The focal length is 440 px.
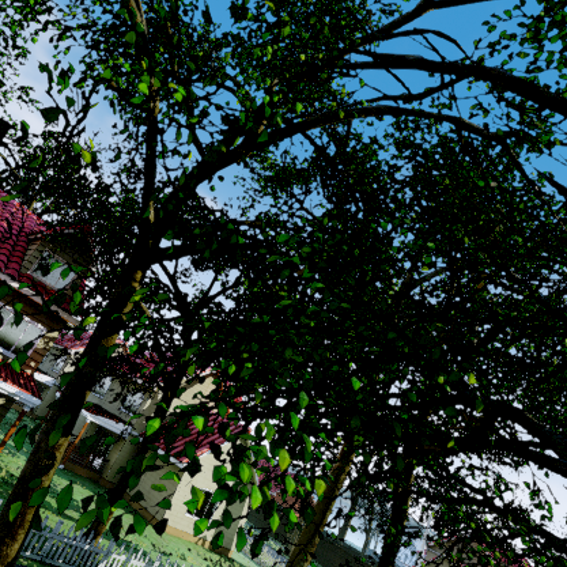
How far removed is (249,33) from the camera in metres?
6.49

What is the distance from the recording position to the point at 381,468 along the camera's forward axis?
16046 millimetres

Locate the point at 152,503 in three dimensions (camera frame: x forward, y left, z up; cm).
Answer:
(2459, 739, -1196)

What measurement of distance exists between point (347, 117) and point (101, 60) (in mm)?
7303

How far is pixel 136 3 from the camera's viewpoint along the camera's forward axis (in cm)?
629

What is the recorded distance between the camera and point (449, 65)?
772cm

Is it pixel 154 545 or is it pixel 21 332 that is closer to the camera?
pixel 21 332

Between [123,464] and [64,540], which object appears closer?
[64,540]

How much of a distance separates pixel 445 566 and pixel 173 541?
3362 cm

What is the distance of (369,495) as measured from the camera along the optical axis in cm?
5377

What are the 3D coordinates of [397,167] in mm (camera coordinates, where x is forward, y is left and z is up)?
(13174, -3283, 3512)

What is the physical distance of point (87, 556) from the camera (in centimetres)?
1410

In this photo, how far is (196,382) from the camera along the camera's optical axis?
30980 mm

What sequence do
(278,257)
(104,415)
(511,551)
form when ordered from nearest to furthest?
(278,257) < (511,551) < (104,415)

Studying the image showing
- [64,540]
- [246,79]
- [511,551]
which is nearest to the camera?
[246,79]

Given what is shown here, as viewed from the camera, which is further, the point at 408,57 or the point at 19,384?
the point at 19,384

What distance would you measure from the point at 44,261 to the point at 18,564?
9.17 meters

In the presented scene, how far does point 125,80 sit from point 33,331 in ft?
31.6

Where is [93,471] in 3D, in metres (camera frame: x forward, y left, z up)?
(26.59, 11.81, -11.33)

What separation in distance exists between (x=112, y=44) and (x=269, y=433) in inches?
487

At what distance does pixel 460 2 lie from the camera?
31.4 feet

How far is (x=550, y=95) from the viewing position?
6784 millimetres

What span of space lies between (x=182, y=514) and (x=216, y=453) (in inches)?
948
